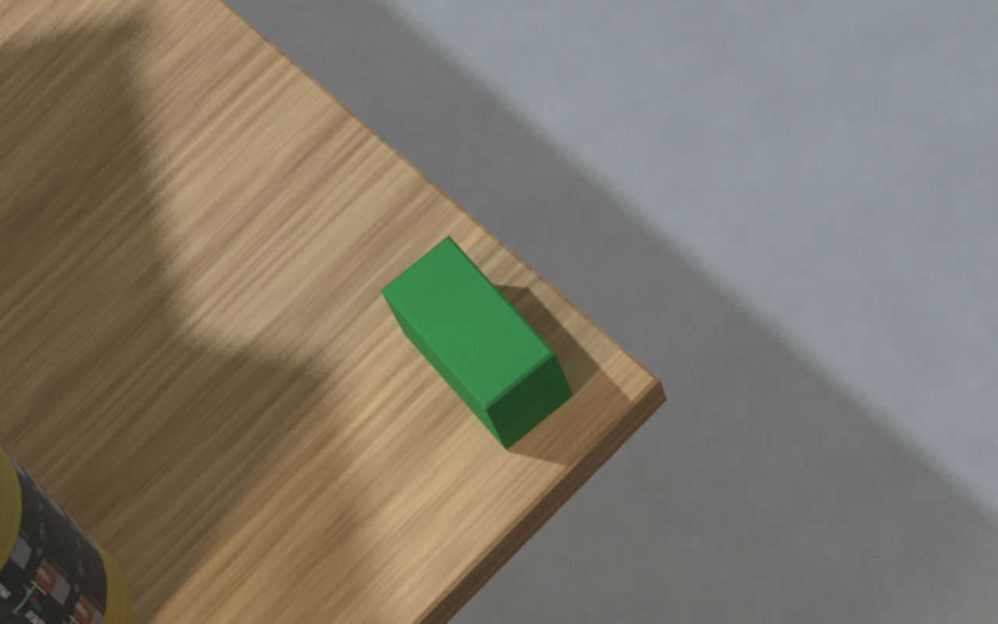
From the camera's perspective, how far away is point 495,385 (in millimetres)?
1233

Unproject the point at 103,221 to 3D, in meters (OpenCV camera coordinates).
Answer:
(-0.188, -0.043, 1.359)

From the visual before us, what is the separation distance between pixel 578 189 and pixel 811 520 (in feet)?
1.093

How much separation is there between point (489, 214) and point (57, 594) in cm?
111.8

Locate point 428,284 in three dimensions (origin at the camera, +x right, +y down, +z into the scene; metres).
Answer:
(-0.031, -0.012, 1.257)

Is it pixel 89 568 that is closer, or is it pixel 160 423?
pixel 89 568

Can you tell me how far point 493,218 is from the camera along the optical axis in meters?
2.271

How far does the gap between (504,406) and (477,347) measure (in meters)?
0.028

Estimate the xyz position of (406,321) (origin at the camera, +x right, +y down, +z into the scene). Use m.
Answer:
(-0.041, 0.004, 1.259)

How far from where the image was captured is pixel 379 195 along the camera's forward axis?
1339 millimetres

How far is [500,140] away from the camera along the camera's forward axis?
229.6 cm

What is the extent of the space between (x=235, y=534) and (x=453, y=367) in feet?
0.437

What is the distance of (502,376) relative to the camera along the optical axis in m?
1.234

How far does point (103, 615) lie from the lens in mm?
1239

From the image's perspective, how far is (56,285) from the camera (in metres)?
1.351

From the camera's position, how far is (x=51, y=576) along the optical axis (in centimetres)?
117.6

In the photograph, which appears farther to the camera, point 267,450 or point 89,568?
point 267,450

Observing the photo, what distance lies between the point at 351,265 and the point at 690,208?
944 mm

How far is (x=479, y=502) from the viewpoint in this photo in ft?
4.175
